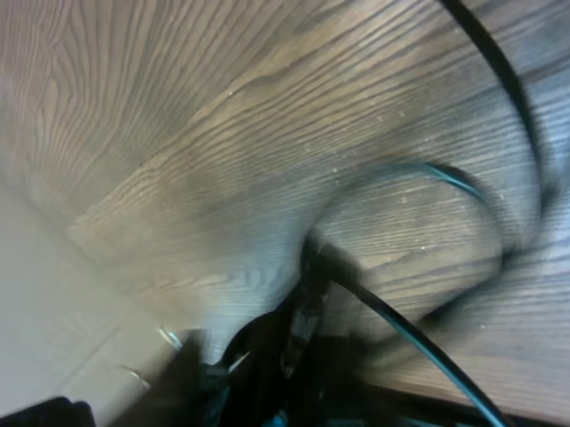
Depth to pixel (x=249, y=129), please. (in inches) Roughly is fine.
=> Its depth is about 11 inches.
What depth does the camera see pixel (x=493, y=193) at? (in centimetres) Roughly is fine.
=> It's about 21 centimetres away.
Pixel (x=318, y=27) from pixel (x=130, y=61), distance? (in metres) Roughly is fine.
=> Close to 0.17 metres.
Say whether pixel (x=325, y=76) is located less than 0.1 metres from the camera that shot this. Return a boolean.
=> False
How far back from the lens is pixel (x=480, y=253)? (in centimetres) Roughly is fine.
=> Its depth is about 24 centimetres.
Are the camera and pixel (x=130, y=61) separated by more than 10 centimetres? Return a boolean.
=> True
